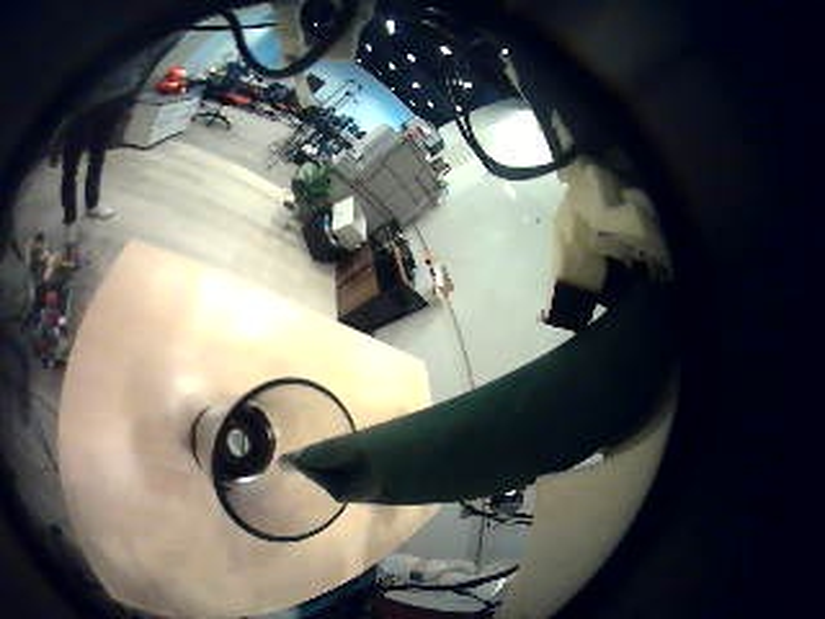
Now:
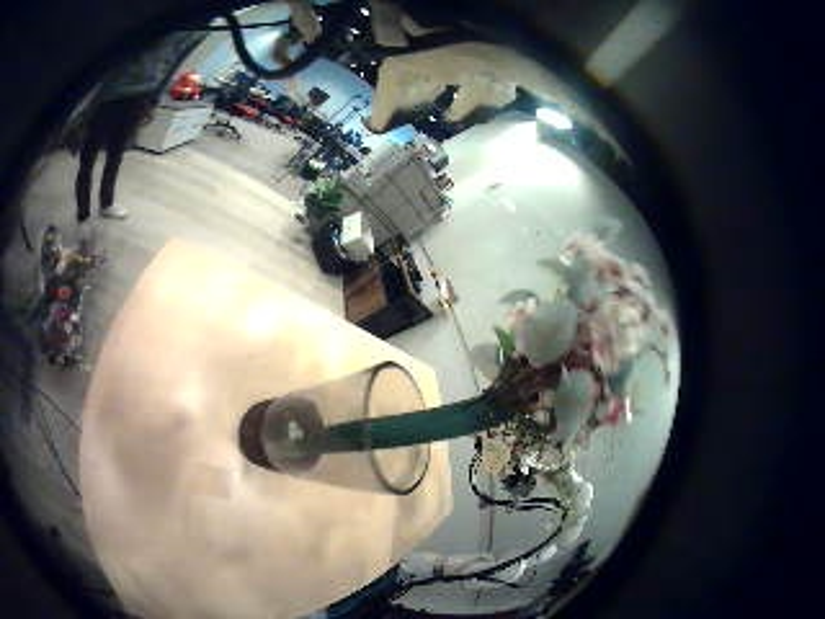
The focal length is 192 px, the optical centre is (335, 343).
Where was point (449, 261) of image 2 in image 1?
[446, 248]
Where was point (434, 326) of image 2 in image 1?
[428, 315]
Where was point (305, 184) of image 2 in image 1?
[297, 170]
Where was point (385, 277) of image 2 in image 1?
[377, 265]
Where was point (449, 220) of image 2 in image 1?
[446, 205]
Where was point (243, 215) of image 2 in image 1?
[230, 205]
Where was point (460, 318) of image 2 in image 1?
[455, 307]
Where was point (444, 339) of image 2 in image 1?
[439, 329]
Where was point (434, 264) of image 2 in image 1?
[430, 250]
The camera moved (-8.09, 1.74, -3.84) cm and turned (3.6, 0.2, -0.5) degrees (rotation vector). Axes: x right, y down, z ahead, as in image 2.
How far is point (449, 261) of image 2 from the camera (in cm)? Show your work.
Same point in image 1: (446, 248)
Lens distortion: too large to triangulate
Depth by eye ≈ 159.5 cm
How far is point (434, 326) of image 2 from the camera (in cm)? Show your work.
Same point in image 1: (428, 315)
Lens distortion: small
Without the rotation = (428, 315) rotated by (-3.6, -0.2, 0.5) degrees = (427, 328)
Parallax in x = 427 − 434 = -7 px, too small to triangulate
Depth by eye ≈ 155.6 cm
